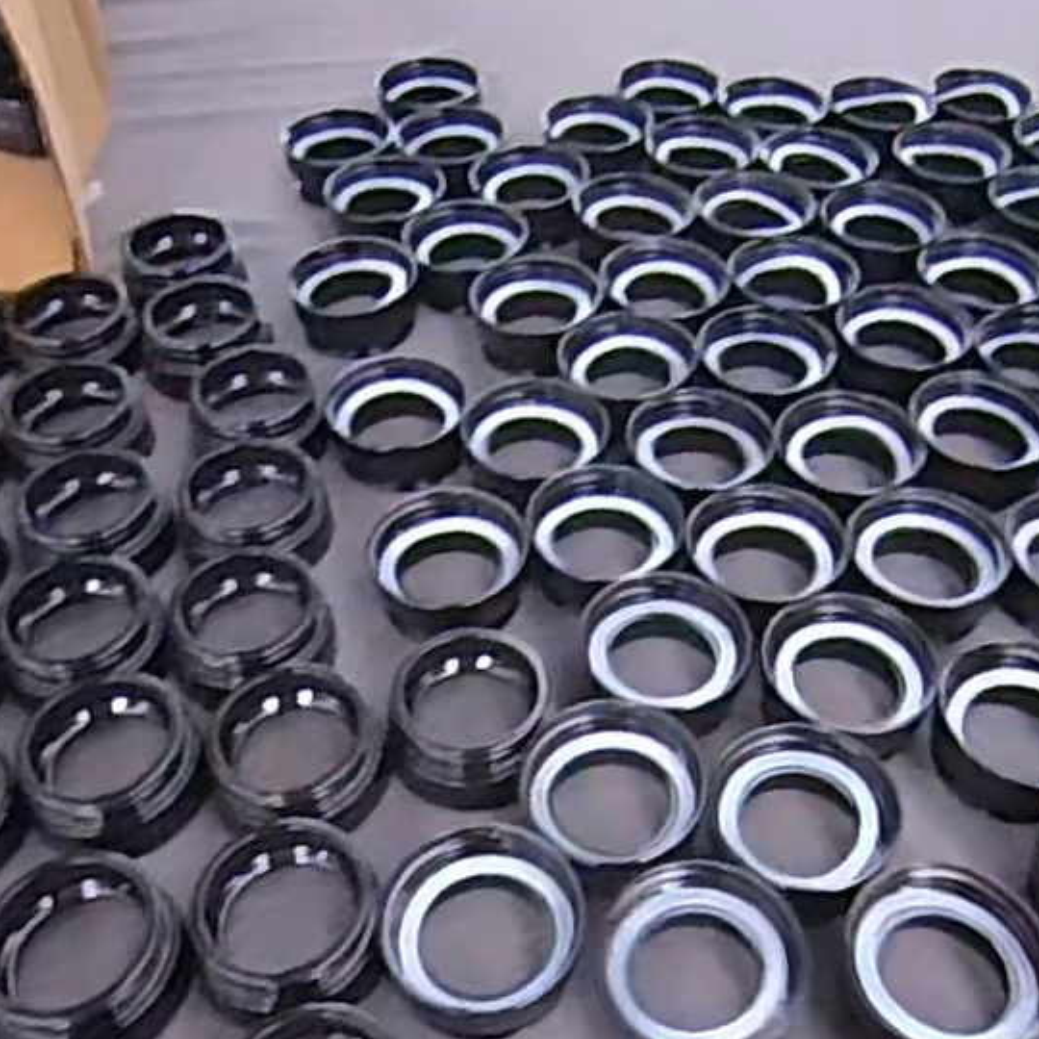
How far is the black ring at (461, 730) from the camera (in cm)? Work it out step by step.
Endpoints: (470, 628), (470, 808)
Physical span ≈ 7.1 cm
Span in the image = 808 − 628 = 180 px
Focal length ≈ 1240 px
Distance from the camera = focal length × physical span / span in the image = 1240 × 7.1 / 180 = 48.9 cm
